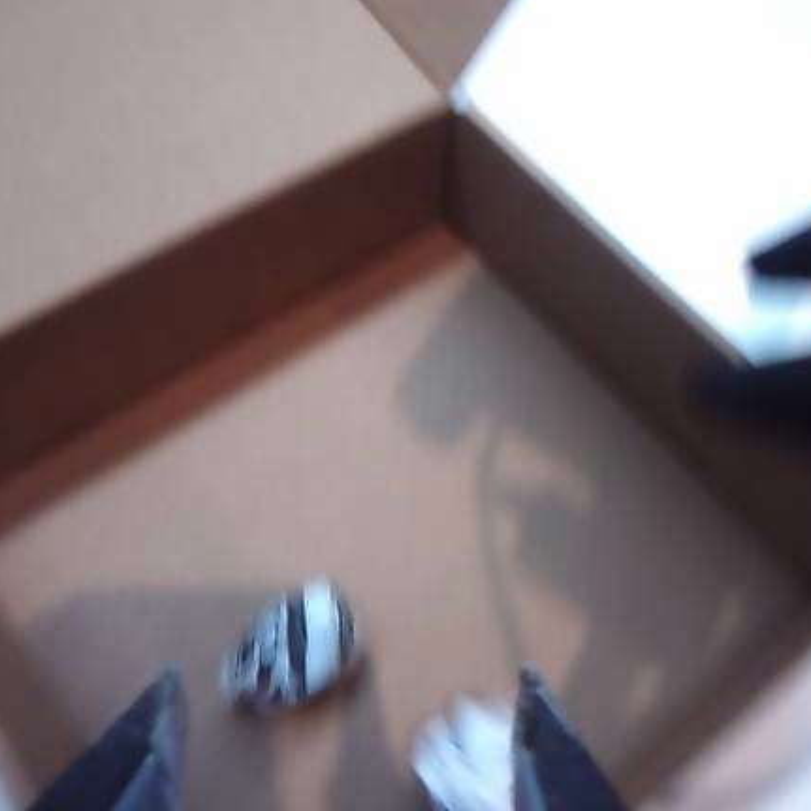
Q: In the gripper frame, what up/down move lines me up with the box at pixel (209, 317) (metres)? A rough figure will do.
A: The TCP, moving up or down in the end effector's frame to center on the box at pixel (209, 317), needs to go 0.04 metres down.
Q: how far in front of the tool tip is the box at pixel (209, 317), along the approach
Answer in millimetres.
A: It's 187 millimetres.
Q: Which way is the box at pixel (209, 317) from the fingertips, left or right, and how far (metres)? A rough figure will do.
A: Roughly 0.07 metres to the left for the box at pixel (209, 317).
